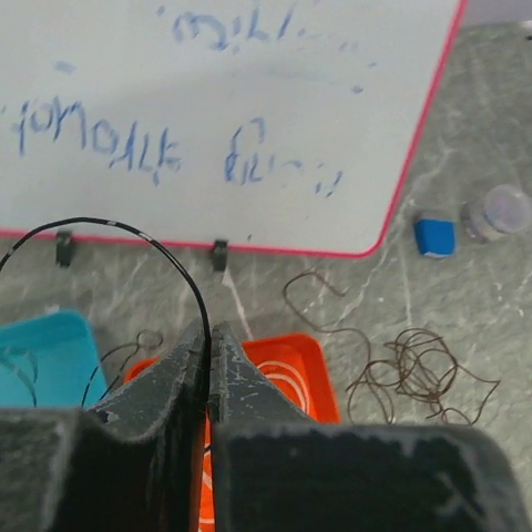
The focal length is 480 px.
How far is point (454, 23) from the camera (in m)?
0.40
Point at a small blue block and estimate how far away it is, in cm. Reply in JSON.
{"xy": [433, 229], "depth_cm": 56.6}
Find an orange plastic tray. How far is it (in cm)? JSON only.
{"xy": [286, 357], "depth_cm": 49.6}
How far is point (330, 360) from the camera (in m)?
0.51
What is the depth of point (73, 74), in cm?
38.4
